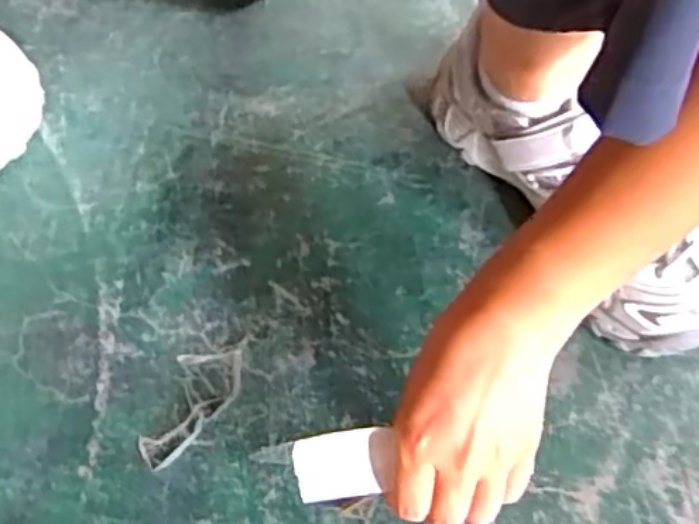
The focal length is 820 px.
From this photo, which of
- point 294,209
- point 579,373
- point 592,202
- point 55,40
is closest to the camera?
point 592,202

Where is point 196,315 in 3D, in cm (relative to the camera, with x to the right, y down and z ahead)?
(-9.9, 3.6, 53.0)

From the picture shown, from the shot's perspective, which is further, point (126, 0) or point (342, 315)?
point (126, 0)

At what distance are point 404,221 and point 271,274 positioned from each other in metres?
0.101

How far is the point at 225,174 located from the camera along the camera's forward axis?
1.931 feet

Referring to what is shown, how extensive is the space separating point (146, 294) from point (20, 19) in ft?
0.921

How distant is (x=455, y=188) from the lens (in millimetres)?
601

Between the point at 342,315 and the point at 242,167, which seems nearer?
the point at 342,315

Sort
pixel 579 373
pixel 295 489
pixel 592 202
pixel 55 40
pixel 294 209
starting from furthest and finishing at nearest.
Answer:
1. pixel 55 40
2. pixel 294 209
3. pixel 579 373
4. pixel 295 489
5. pixel 592 202

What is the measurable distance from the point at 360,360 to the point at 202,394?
0.334 feet

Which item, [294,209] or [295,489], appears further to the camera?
[294,209]

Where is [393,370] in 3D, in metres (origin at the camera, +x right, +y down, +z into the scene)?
(0.028, 0.070, 0.515)

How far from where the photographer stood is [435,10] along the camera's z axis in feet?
2.291

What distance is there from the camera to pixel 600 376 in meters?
0.520

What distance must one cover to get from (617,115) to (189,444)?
1.008 feet

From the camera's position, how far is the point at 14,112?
58.9 centimetres

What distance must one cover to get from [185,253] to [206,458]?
0.480 feet

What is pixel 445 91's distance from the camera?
59.7 cm

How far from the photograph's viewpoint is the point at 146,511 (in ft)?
1.497

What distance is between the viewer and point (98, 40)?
0.663 meters

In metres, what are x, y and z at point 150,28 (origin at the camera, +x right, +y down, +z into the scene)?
(-0.156, -0.178, 0.669)

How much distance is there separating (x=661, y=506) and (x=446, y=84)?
1.043 feet

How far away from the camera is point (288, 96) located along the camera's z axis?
2.075 ft
